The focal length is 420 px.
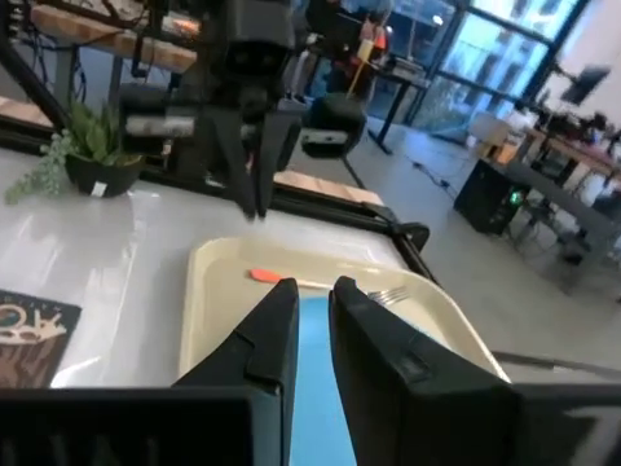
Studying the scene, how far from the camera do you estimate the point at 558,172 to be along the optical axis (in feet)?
12.135

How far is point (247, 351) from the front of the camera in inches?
2.66

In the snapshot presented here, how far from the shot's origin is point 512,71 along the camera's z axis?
494.7 centimetres

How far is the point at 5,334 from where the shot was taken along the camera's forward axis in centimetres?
31.5

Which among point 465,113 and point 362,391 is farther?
point 465,113

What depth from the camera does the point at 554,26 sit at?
473.3 cm

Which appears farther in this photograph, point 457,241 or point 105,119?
point 457,241

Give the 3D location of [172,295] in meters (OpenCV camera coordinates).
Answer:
(-0.144, 0.065, 0.430)

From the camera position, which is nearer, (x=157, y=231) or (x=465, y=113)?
(x=157, y=231)

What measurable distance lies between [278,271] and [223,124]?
11.32 inches

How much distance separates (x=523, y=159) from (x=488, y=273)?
4.580 feet

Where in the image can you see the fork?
[388, 295]

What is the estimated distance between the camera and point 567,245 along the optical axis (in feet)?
11.122

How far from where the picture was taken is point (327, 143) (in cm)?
33.7

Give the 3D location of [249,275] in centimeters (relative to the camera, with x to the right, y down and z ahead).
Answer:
(-7.4, 5.0, 50.3)

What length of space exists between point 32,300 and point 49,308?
0.054 feet

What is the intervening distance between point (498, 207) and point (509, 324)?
1323 millimetres

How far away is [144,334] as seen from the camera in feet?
1.226
